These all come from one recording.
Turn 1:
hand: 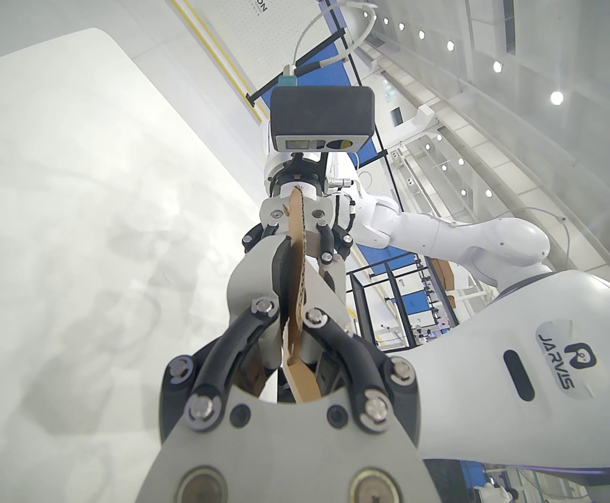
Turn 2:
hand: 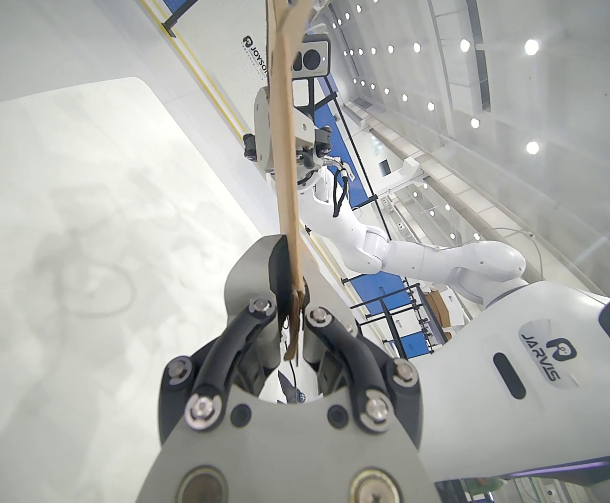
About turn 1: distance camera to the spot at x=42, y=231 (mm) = 213
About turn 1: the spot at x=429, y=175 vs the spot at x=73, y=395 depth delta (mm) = 4933
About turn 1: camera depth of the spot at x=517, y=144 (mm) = 3631
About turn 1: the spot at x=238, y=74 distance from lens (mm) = 2372
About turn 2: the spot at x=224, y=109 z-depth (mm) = 2515
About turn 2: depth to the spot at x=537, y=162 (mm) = 3097
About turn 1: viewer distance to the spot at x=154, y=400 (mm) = 255
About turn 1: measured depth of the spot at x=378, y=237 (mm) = 503
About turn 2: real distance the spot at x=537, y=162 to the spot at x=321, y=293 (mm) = 4921
